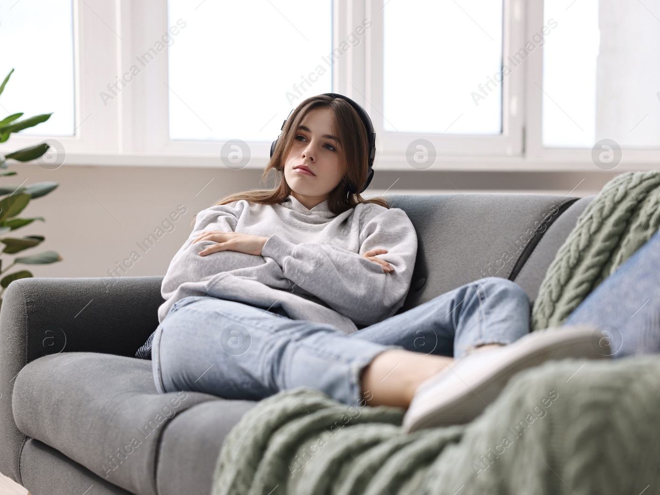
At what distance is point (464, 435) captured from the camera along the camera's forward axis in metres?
0.66

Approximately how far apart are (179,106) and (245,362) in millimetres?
1762

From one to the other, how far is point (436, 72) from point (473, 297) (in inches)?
76.5

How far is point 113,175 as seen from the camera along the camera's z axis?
2.44 m

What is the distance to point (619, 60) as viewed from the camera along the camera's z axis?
3.00 m

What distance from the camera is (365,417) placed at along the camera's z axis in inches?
31.5

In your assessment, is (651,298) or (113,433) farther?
(113,433)

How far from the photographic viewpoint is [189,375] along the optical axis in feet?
3.75

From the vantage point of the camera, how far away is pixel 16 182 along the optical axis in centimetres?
233

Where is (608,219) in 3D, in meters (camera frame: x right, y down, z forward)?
(0.46, -0.05, 1.09)

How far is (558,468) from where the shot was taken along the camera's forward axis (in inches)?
21.4

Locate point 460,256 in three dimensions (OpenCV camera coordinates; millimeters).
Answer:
(281, 19, 1427)

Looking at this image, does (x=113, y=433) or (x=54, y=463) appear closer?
(x=113, y=433)

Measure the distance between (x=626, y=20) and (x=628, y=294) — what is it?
2557 millimetres

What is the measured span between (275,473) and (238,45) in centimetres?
214

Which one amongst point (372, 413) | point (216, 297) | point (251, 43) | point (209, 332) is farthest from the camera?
point (251, 43)

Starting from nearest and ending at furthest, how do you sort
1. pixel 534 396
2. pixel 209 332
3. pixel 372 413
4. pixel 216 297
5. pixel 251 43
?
pixel 534 396
pixel 372 413
pixel 209 332
pixel 216 297
pixel 251 43

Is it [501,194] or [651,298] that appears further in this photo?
[501,194]

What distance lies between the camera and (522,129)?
2898 millimetres

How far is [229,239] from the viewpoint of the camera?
1492 millimetres

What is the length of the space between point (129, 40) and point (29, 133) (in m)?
0.50

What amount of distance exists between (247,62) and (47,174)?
87 cm

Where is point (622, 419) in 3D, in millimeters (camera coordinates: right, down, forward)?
(243, 143, 551)
